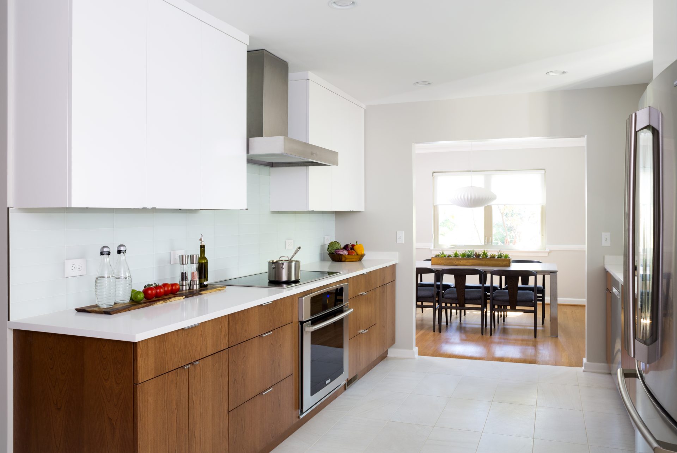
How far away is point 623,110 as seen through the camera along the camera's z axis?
4191mm

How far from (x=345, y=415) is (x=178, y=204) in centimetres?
179

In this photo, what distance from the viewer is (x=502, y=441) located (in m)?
2.96

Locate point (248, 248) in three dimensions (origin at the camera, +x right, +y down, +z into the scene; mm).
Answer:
(-630, 156, 3580)

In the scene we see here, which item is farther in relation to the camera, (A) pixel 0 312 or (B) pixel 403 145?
(B) pixel 403 145

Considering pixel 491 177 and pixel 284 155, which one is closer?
pixel 284 155

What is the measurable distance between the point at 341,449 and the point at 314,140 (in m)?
2.14

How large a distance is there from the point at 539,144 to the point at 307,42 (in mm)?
5627

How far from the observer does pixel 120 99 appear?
6.91ft

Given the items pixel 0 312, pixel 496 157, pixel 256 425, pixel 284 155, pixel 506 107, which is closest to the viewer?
pixel 0 312

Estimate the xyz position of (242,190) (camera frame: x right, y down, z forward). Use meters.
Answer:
(-0.56, -0.21, 3.00)

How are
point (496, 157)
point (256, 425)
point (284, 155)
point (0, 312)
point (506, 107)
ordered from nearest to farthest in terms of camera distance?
1. point (0, 312)
2. point (256, 425)
3. point (284, 155)
4. point (506, 107)
5. point (496, 157)

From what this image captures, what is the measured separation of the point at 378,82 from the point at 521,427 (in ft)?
8.85

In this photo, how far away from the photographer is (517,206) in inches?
315

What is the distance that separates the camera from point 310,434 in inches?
120

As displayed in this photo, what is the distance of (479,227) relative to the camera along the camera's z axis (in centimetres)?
827

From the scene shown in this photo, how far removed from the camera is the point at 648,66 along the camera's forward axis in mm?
3674

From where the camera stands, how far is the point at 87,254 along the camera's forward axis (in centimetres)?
232

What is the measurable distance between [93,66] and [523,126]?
356 cm

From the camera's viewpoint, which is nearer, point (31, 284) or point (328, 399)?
point (31, 284)

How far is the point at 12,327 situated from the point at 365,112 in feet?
11.8

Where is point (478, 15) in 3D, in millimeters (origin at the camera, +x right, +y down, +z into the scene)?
(756, -1140, 2770)

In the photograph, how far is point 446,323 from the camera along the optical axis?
625 centimetres
